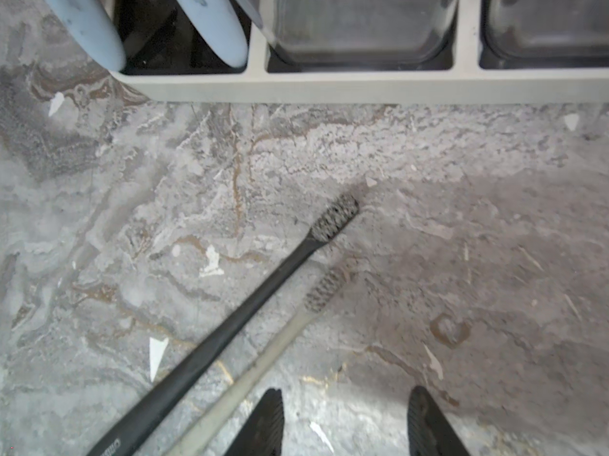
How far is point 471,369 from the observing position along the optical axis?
0.118 m

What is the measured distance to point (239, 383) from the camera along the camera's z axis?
0.489 ft

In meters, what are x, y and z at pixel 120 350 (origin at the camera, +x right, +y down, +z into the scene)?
(-0.087, 0.055, 0.172)

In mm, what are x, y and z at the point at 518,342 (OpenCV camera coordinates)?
(81, 41, 112)

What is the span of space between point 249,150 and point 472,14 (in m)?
0.102

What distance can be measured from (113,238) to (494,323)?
179mm

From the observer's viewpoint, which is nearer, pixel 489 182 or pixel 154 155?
pixel 489 182

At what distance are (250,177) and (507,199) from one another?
10.9cm

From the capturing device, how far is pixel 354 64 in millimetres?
124

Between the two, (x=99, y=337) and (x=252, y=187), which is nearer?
(x=252, y=187)

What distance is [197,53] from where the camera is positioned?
145 mm

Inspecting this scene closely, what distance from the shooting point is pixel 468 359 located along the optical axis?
11.8 cm

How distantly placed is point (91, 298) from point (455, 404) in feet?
0.580

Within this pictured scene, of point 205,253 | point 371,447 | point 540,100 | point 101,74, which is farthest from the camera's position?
point 101,74

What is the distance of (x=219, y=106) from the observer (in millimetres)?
158

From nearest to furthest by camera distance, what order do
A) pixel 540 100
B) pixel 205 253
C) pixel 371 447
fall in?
pixel 540 100
pixel 371 447
pixel 205 253

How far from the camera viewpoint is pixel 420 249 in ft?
0.411

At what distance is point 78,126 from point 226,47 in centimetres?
10.4

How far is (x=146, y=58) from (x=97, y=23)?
19 mm

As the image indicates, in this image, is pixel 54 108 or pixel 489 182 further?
pixel 54 108

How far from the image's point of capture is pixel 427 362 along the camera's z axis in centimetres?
12.3

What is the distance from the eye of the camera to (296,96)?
0.139 m

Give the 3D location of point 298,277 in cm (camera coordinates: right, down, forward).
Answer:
(-0.2, 2.0, 14.3)
